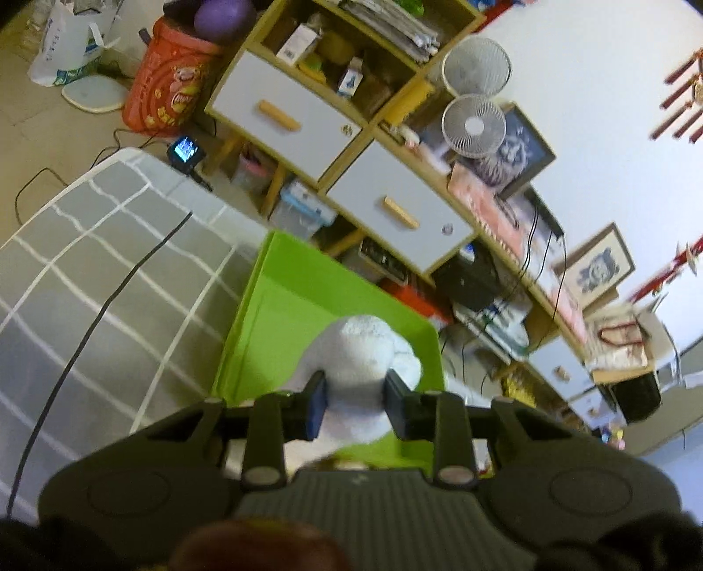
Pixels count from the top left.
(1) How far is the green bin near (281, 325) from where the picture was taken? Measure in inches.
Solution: 13.7 inches, roughly.
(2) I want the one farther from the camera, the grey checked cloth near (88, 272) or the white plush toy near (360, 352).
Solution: It's the grey checked cloth.
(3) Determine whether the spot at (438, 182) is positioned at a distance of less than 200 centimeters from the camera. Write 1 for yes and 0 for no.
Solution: 1
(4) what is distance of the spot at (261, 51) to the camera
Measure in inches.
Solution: Around 22.9 inches.
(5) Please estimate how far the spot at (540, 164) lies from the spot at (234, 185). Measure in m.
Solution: 0.996 meters
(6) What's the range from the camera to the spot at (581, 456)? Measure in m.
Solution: I'd estimate 0.056 meters.
